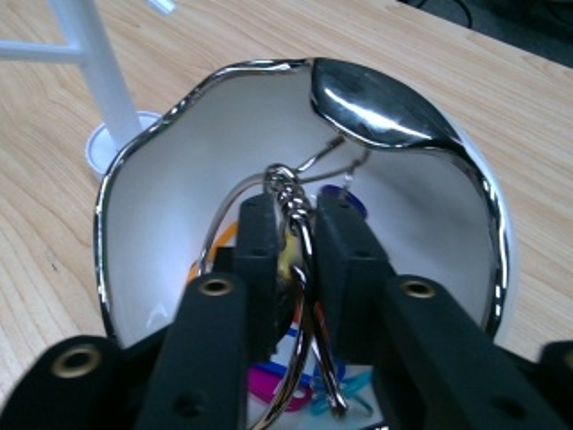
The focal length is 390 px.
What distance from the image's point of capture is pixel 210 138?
0.523 feet

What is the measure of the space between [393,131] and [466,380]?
0.066 m

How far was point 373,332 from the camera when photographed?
0.081 m

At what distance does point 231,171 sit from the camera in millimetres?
171

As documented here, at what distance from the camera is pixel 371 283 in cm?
7.9

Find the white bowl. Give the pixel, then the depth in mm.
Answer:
(153, 249), 155 mm

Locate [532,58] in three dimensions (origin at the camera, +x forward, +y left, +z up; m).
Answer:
(0.308, -0.187, 0.120)

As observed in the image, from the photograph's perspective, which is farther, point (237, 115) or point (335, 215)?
point (237, 115)

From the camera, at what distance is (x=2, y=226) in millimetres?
224

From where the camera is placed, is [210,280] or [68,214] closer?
[210,280]

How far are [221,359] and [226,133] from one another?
0.118 m

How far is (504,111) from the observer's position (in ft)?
0.904

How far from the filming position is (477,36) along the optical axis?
1.061ft

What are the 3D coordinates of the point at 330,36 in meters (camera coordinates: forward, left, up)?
(0.325, -0.036, 0.148)

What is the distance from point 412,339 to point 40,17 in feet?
1.424

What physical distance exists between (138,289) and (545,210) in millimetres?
224

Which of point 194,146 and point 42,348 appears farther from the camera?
point 42,348

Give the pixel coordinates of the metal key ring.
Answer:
(290, 192)

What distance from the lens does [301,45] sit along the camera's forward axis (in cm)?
32.0
